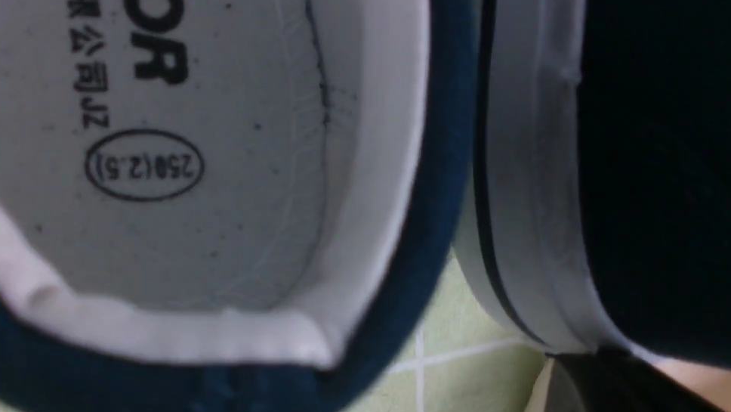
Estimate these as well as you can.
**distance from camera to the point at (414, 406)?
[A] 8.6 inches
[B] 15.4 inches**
[A]

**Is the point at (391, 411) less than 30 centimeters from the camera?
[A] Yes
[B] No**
[A]

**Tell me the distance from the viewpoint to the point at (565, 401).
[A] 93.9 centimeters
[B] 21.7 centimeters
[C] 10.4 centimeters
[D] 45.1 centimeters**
[C]

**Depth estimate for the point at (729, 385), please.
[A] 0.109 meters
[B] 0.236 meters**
[B]

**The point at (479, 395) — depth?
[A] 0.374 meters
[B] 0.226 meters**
[B]

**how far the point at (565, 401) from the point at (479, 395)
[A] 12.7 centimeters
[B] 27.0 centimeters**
[A]

